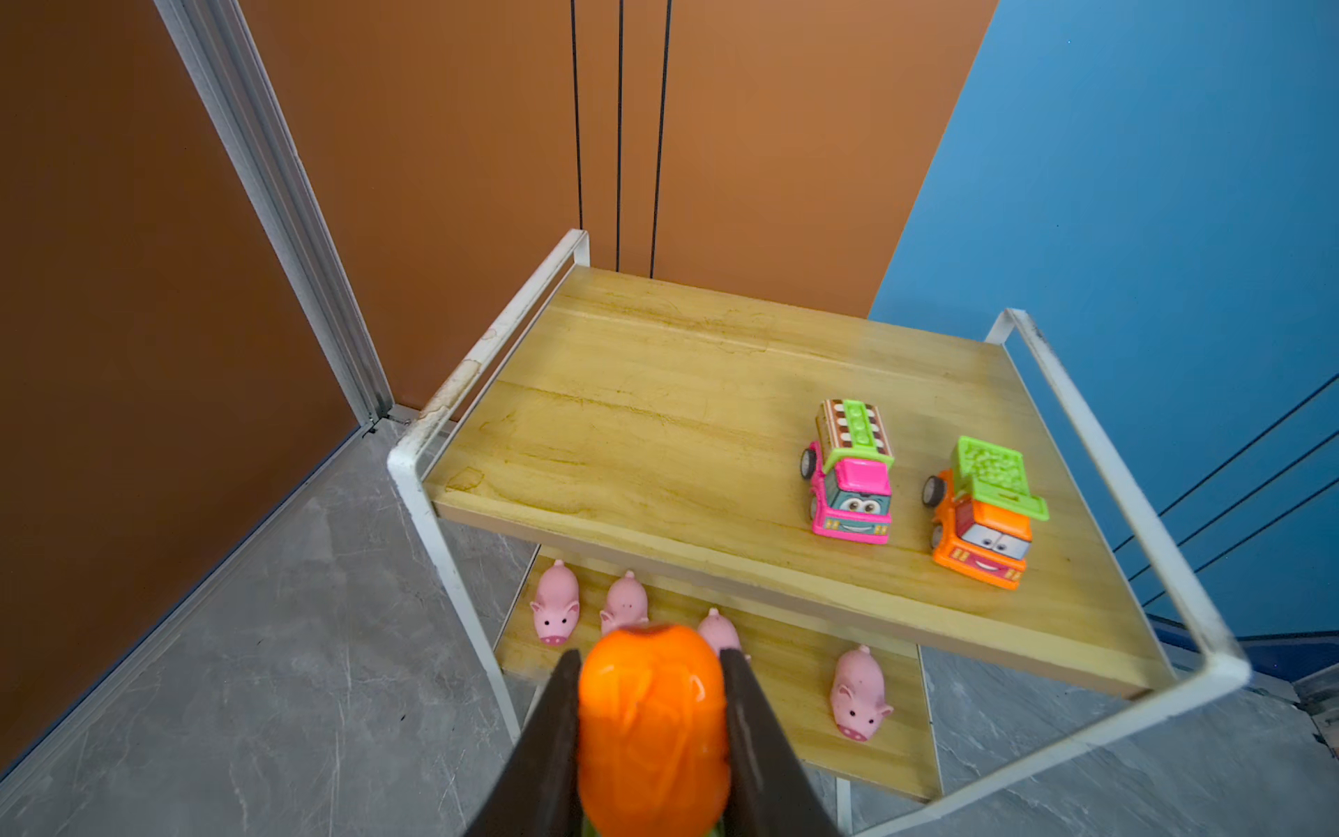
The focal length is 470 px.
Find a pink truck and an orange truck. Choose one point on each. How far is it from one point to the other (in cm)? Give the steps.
Pink truck: at (849, 478), depth ≈ 18.0 cm
Orange truck: at (982, 515), depth ≈ 17.4 cm
Gap in the image plane ≈ 4.8 cm
Depth gap = 18.0 - 17.4 = 0.6 cm
Straight-line distance = sqrt(gap in the image plane^2 + depth gap^2) = sqrt(4.8^2 + 0.6^2) = 4.8 cm
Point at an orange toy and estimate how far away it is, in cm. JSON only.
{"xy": [653, 724], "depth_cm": 6.8}
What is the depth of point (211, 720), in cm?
41.6
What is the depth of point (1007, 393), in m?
0.268
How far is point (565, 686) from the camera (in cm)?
7.3
